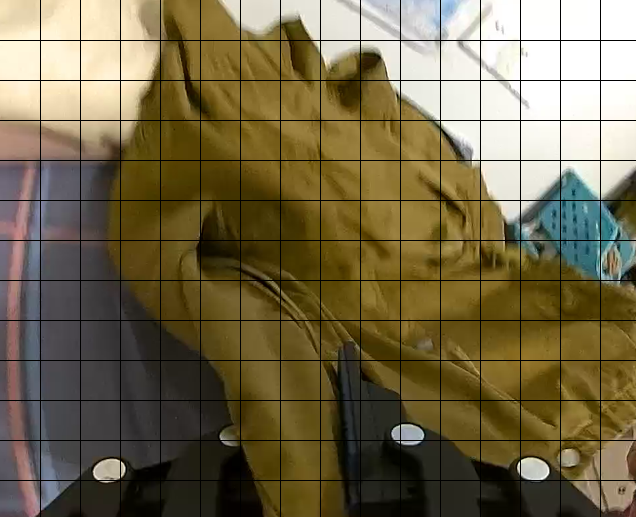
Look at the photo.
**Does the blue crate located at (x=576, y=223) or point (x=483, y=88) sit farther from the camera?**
The blue crate located at (x=576, y=223) is further.

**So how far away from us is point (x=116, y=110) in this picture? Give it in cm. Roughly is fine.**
Somewhere near 21cm.

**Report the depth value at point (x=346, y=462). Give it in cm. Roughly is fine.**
8cm from the camera.

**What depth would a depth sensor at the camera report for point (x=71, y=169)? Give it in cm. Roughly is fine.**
I'd say 22cm.

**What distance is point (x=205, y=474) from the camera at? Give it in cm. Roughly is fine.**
Depth: 7cm.

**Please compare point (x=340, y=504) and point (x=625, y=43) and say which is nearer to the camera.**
Point (x=340, y=504), by the look of it.

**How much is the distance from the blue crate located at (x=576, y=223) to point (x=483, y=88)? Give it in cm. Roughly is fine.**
That's roughly 48cm.

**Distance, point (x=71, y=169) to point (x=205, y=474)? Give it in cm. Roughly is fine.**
Approximately 23cm.

